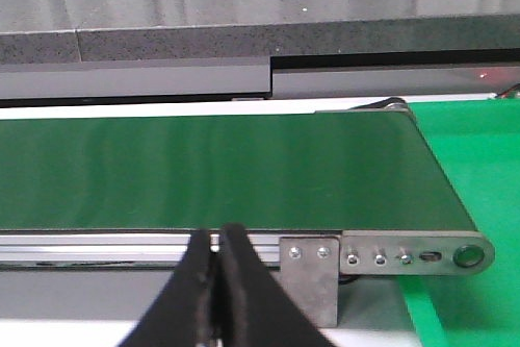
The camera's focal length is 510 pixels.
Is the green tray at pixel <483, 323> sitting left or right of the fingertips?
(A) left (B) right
B
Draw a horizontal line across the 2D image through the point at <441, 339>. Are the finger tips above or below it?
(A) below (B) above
B
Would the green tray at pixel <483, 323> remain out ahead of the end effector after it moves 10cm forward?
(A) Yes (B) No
A
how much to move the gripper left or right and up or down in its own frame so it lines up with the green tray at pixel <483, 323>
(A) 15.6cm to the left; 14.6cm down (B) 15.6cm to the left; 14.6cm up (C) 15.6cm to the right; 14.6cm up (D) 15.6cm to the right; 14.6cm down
D
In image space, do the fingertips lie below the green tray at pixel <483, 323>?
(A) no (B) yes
A
